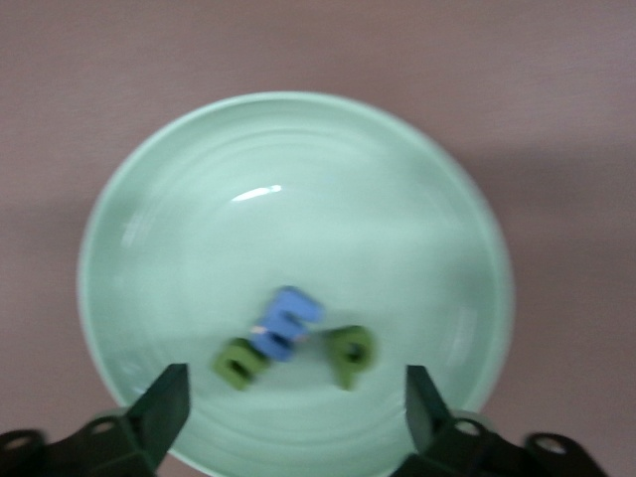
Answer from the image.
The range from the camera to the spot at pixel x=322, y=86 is 0.182 metres.
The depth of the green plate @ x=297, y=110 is 0.166 metres.
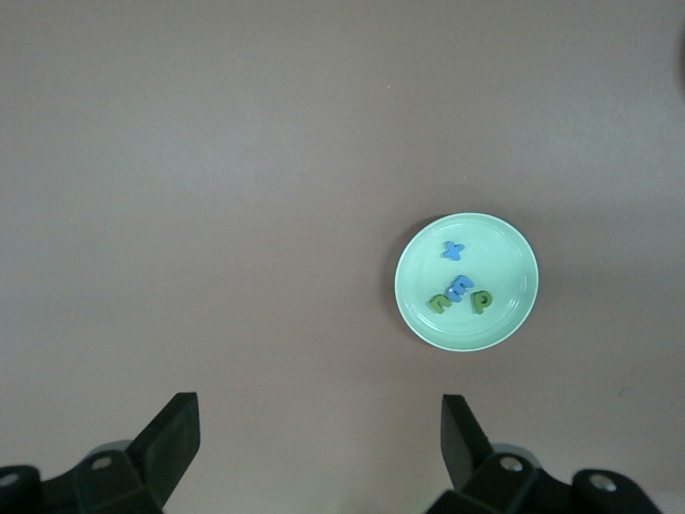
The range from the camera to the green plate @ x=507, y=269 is 0.595 metres.
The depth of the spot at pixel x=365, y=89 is 0.561 metres.
